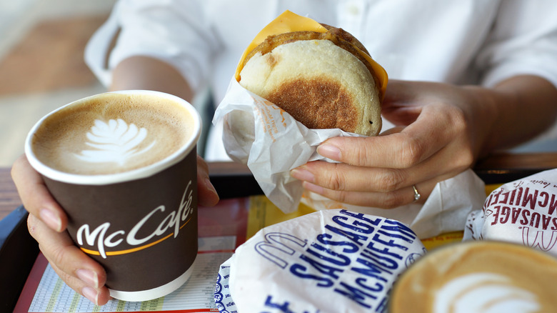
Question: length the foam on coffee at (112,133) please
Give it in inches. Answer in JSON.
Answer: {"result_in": 3.4}

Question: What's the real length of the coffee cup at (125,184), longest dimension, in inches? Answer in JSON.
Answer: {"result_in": 4.3}

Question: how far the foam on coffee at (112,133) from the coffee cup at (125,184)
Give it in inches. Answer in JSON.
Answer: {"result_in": 1.7}

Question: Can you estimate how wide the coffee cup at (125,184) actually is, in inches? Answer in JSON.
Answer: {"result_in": 2.9}

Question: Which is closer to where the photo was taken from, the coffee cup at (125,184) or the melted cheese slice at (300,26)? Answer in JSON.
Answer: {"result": "coffee cup"}

